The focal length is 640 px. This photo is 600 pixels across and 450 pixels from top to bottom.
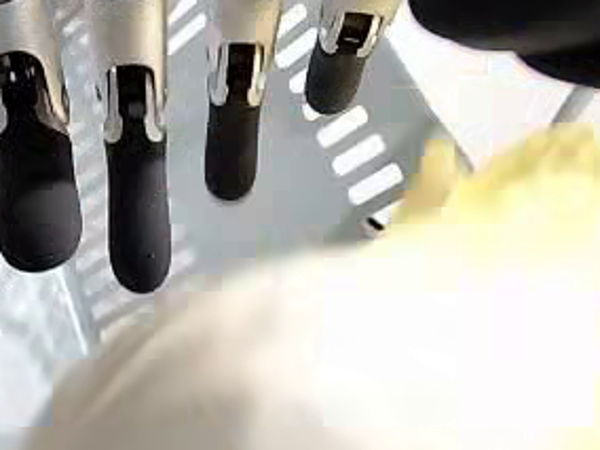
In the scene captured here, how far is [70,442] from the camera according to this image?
13.9 cm

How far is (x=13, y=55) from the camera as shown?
4.35 inches

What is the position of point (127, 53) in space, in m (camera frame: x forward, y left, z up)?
(0.129, 0.035, 0.035)

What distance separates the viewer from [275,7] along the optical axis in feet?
0.459

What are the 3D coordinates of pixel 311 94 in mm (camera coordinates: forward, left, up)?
(164, -2, 32)

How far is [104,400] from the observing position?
13.9cm

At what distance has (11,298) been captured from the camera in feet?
0.929

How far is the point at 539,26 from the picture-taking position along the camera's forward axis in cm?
8.1

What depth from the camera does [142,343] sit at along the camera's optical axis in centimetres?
14.3

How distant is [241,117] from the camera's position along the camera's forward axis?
15.4 centimetres

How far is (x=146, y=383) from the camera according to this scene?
0.137m
